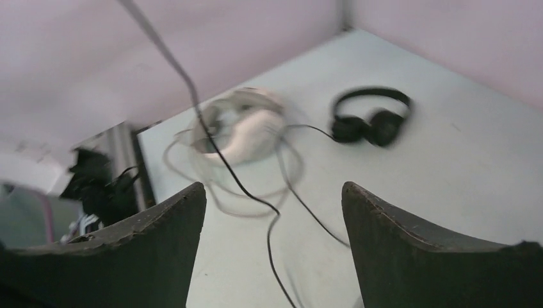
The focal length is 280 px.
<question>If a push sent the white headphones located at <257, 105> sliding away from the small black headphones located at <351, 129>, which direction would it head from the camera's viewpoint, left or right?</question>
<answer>left</answer>
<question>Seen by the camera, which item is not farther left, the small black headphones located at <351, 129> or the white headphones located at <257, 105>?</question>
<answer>the small black headphones</answer>
